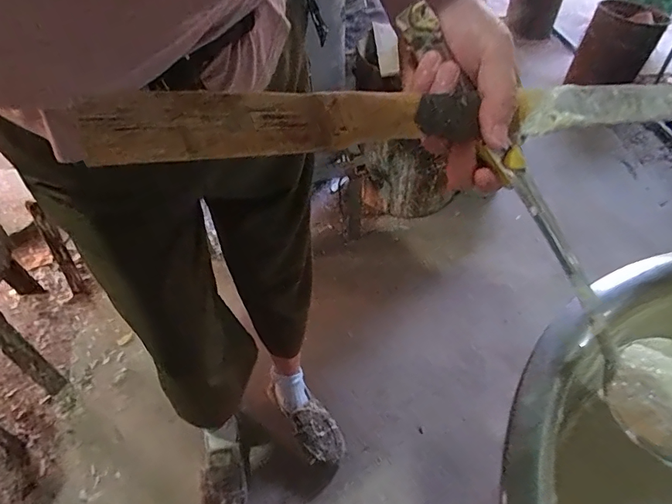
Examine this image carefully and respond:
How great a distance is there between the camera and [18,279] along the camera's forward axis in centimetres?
132.2

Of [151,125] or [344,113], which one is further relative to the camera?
[344,113]

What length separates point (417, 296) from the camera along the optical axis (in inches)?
52.35

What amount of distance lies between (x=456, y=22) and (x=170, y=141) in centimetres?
18.1

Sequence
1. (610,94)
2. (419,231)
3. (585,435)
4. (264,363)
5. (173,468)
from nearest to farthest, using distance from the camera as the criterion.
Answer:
(610,94)
(585,435)
(173,468)
(264,363)
(419,231)

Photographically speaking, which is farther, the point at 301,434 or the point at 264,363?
the point at 264,363

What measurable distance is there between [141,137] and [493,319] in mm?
1223

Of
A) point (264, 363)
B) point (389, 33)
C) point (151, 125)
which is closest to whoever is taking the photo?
point (151, 125)

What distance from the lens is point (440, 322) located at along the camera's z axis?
49.72 inches

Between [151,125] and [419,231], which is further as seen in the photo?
[419,231]

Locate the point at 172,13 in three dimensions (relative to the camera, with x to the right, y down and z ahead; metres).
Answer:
(-0.090, -0.131, 0.253)

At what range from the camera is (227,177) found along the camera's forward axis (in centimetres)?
55.0

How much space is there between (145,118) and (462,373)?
1.08 metres

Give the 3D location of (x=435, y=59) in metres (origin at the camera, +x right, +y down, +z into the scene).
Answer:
(0.059, -0.113, 0.265)

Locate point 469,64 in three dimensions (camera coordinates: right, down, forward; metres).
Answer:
(0.078, -0.109, 0.262)

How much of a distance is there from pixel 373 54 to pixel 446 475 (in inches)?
44.39

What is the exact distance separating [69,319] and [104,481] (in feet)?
1.65

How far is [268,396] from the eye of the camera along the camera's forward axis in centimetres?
106.3

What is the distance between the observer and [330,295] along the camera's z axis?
1.28 m

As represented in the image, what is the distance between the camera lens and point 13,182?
1.64 m

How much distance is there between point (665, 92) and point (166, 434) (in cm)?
107.4

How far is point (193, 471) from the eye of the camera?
3.120ft

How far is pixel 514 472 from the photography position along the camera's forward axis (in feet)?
0.89
